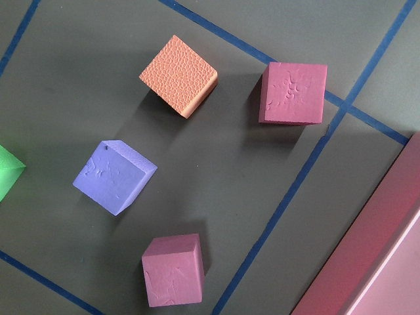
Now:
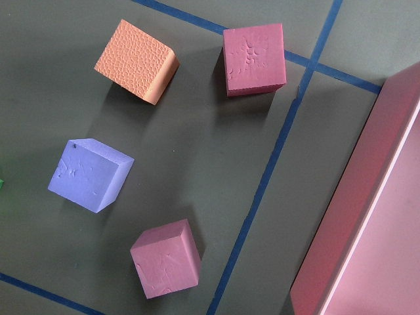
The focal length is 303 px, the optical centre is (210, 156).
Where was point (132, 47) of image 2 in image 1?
[179, 63]
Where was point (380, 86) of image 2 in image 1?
[407, 139]
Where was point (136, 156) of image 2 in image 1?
[159, 164]
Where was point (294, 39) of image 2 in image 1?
[332, 78]
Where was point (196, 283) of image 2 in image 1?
[200, 300]
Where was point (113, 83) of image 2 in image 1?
[151, 91]
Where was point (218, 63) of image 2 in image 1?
[255, 89]
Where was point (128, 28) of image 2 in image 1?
[179, 44]
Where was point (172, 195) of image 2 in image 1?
[188, 208]
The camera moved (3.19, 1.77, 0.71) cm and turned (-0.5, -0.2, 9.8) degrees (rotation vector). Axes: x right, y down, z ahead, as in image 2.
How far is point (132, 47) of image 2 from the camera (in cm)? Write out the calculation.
Match in image 1: (179, 63)
Lens distortion: small
Corrected for the turn = (179, 63) rotated by (0.5, 0.2, -9.8) degrees = (164, 67)
Shift in x = 164 − 132 = 32 px
Pixels from centre = 164 − 210 = -46 px
Depth = (focal length × move right − pixels from centre × move ahead) / shift = (303 × 3.19 − (-46) × 0.71) / 32 = (966.57 − (-32.66)) / 32 = 999.23 / 32 = 31.2 cm
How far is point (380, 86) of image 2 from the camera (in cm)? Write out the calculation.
Match in image 1: (407, 139)
Lens distortion: small
Corrected for the turn = (407, 139) rotated by (0.5, 0.2, -9.8) degrees = (403, 103)
Shift in x = 403 − 380 = 23 px
Pixels from centre = 403 − 210 = 193 px
Depth = (focal length × move right − pixels from centre × move ahead) / shift = (303 × 3.19 − 193 × 0.71) / 23 = (966.57 − 137.03) / 23 = 829.54 / 23 = 36.1 cm
